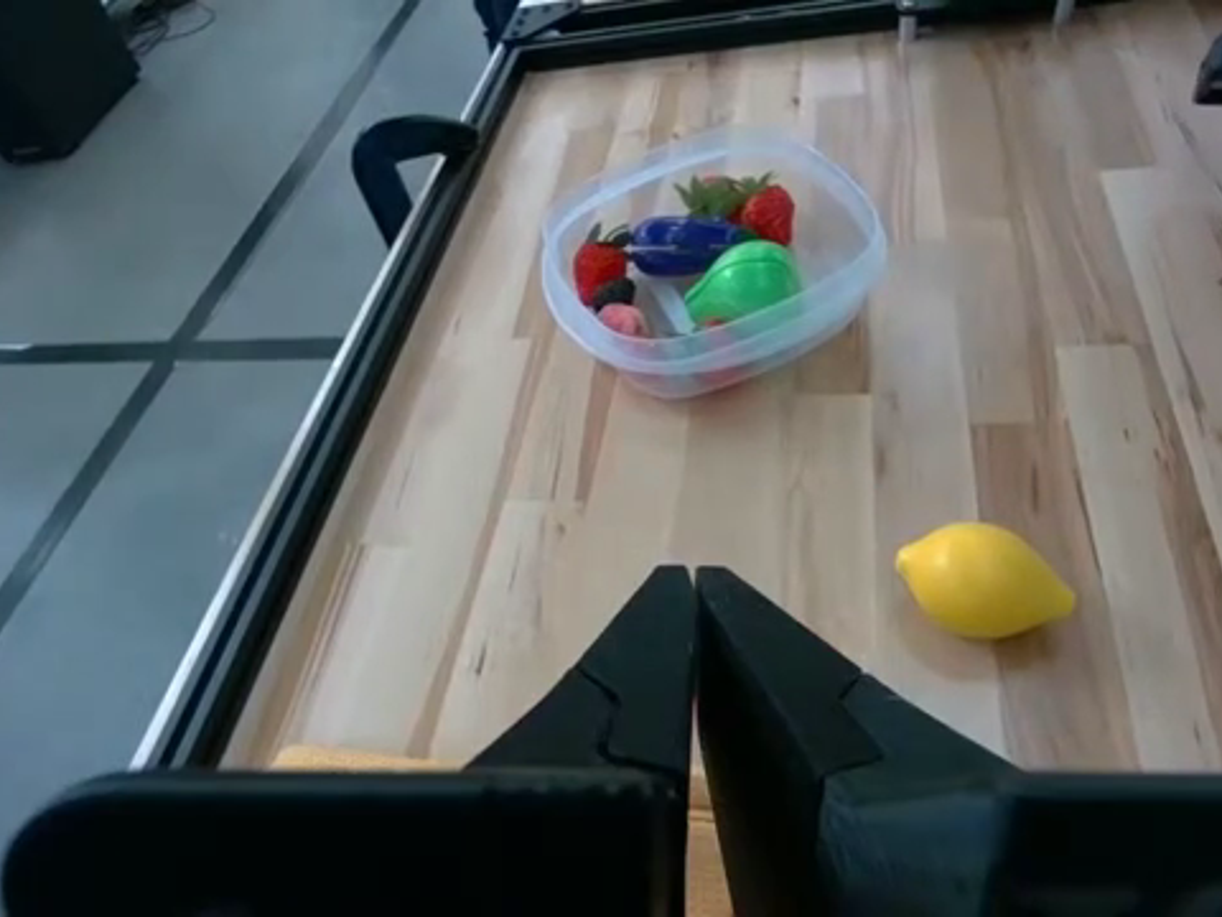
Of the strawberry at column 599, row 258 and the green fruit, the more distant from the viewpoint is the strawberry.
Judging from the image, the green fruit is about 2.4 in long.
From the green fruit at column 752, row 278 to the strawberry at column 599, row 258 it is 4.3 in.
